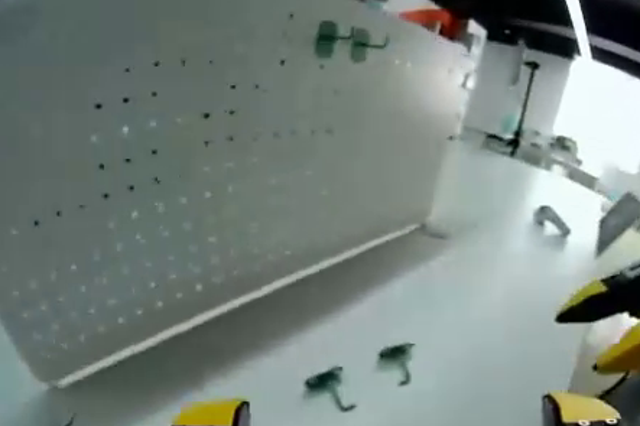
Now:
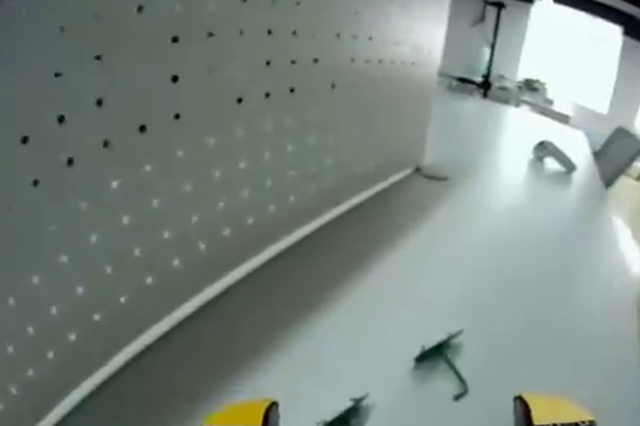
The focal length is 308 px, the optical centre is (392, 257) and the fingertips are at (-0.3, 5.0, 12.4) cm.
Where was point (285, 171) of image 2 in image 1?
[290, 221]
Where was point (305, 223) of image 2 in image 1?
[307, 265]
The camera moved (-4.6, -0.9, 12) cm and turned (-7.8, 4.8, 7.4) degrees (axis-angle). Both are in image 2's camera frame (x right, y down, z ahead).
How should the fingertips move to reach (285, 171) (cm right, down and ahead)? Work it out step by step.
In image 1: (290, 221)
Lens distortion: too large to triangulate
Depth by eye ≈ 25.6 cm
Right of the camera ≈ -9.6 cm
Down from the camera ≈ -7.7 cm
Offset = (right, down, depth) - fingertips = (-9.6, -7.7, 25.6) - (-0.3, 5.0, 12.4) = (-9.3, -12.7, 13.2) cm
Would the fingertips close on that exact spot? no
